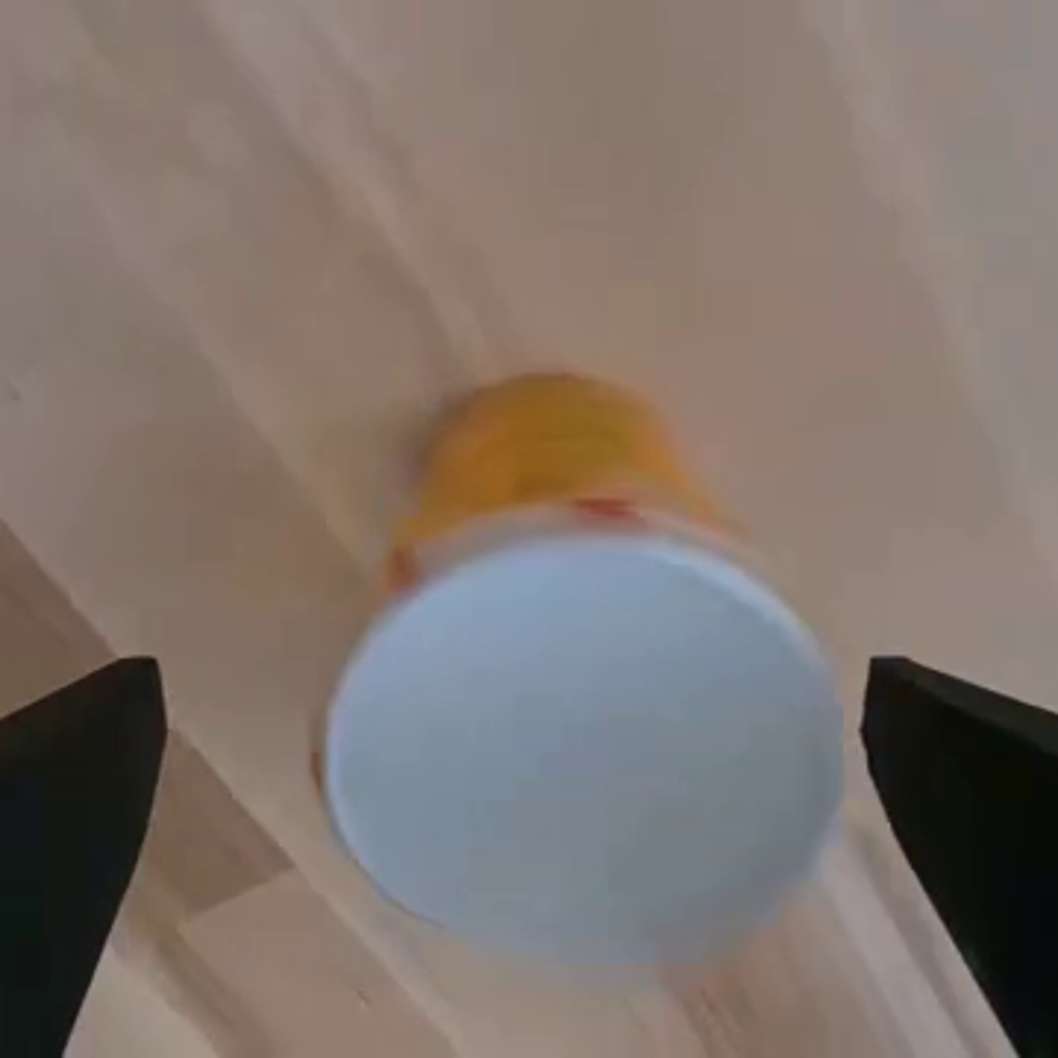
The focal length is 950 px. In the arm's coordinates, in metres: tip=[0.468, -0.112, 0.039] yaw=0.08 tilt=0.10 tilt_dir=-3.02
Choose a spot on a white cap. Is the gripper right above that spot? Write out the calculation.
White cap: at (586, 759)
Spot straight below the gripper: (525, 694)
Offset right in the image ~ 0.005 m
Offset up in the image ~ 0.006 m, after correcting for the viewing angle (in raw pixels, the point is below the landing spot)
Image right, in the arm's axes = (cos(yaw), sin(yaw)) = (cos(0.08), sin(0.08)) = (0.997, 0.080)
Image up, in the arm's axes = (-sin(yaw), cos(yaw)) = (-0.080, 0.997)
Move = offset right * image right + offset up * image up = 0.005 * (0.997, 0.080) + 0.006 * (-0.080, 0.997) = (0.005, 0.006) m
Goal = tip + move = (0.468, -0.112) + (0.005, 0.006) = (0.473, -0.106) m
Distance to move = sqrt(0.005**2 + 0.006**2) = 0.008 m
Lined up (within 0.02 m)? 0.008 < 0.02, so yes
